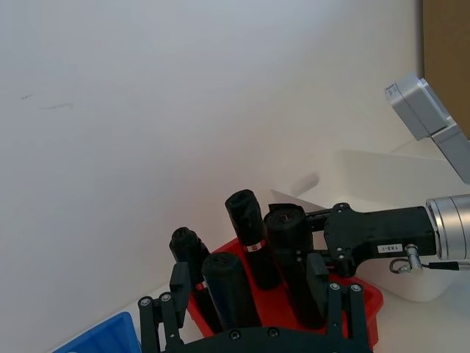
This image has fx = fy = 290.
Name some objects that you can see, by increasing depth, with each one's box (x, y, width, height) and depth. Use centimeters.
- blue plastic bin: [54, 312, 87, 41]; 38.9 cm
- red plastic bin: [188, 239, 195, 110]; 41.8 cm
- white plastic bin: [273, 151, 197, 151]; 56.5 cm
- brown cardboard box: [423, 0, 47, 138]; 68.8 cm

